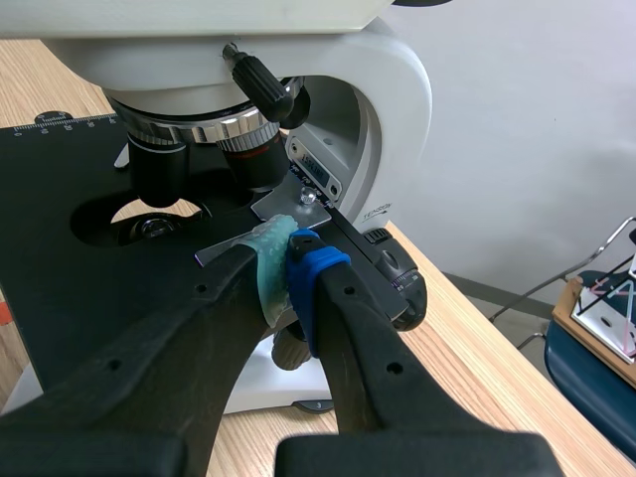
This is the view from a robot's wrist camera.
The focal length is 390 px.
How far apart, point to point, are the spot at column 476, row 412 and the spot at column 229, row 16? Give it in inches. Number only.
15.5

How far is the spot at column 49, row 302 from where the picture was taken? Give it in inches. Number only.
5.1

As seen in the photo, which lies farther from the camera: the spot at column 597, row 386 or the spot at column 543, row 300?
spot at column 543, row 300

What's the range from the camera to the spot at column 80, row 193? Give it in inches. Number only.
6.4

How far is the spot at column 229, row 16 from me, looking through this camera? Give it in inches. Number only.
3.9

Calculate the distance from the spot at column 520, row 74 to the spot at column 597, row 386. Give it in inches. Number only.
31.3

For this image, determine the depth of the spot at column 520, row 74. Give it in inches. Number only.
40.2

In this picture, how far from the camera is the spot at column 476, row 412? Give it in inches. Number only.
14.6

